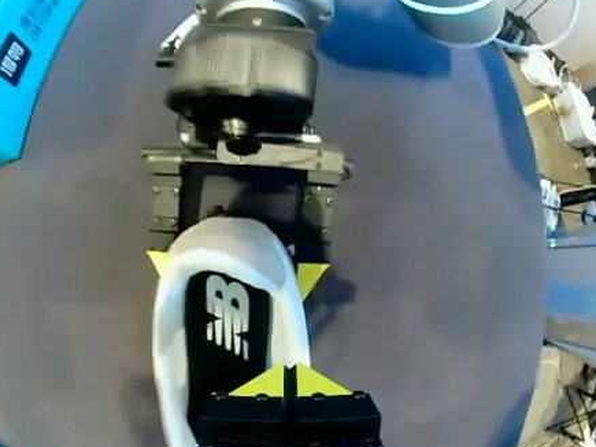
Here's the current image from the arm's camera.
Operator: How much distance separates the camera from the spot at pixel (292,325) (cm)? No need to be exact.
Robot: The camera is 13 cm from the spot at pixel (292,325).
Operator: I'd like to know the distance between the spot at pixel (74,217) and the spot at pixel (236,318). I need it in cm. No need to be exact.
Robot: About 19 cm.
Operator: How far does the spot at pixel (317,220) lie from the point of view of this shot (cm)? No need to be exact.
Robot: It's 18 cm away.
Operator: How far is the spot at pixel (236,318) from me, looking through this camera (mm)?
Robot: Estimated at 183 mm.
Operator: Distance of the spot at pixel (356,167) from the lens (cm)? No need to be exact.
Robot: Around 25 cm.
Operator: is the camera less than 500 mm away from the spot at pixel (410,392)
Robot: Yep.
